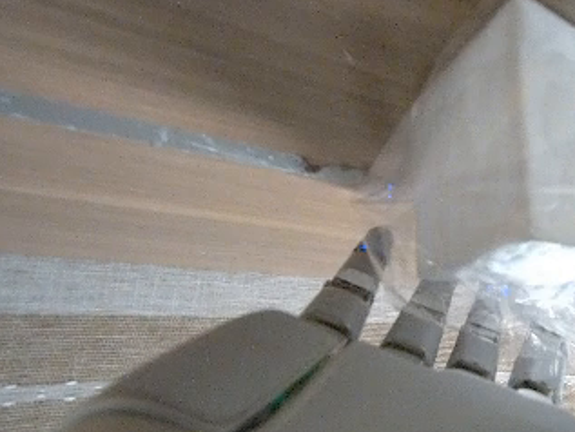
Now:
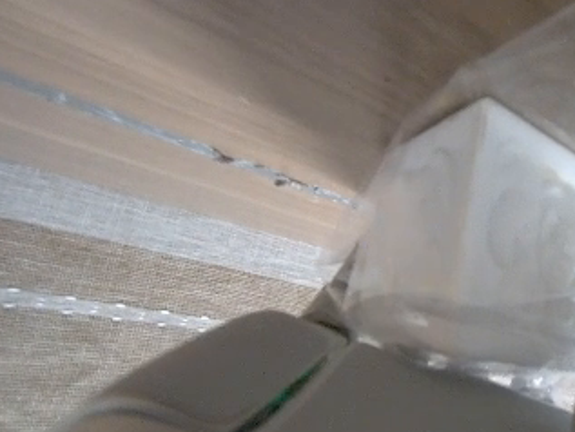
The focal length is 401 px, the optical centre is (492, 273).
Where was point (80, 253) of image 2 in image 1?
[174, 325]
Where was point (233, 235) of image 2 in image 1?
[302, 276]
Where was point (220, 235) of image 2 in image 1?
[291, 279]
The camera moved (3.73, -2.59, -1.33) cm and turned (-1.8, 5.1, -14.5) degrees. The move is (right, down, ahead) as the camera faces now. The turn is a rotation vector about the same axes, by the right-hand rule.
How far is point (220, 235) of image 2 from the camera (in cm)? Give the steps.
Same point in image 1: (291, 279)
Lens distortion: small
Corrected for the turn = (291, 279) rotated by (1.8, -5.1, 14.5) degrees = (251, 209)
Parallax in x = 251 - 220 = 31 px
Pixels from centre = 251 - 492 = -241 px
Depth = (focal length · move right - pixels from centre · move ahead) / parallax = (401 · 3.73 - (-241) · (-1.33)) / 31 = (1495.73 - 320.53) / 31 = 1175.2 / 31 = 37.9 cm
